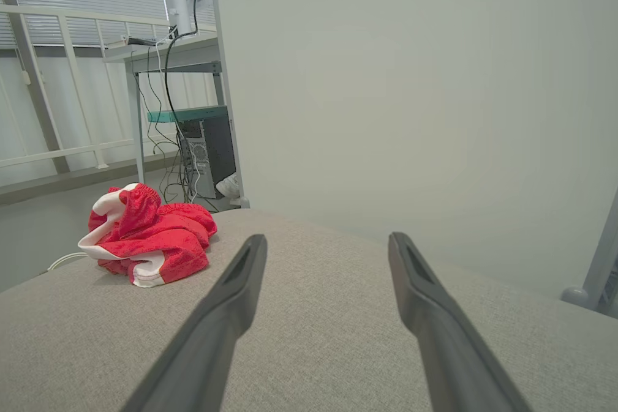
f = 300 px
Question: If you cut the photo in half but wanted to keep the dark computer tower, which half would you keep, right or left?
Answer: Left

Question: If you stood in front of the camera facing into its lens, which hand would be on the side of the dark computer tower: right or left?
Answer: Right

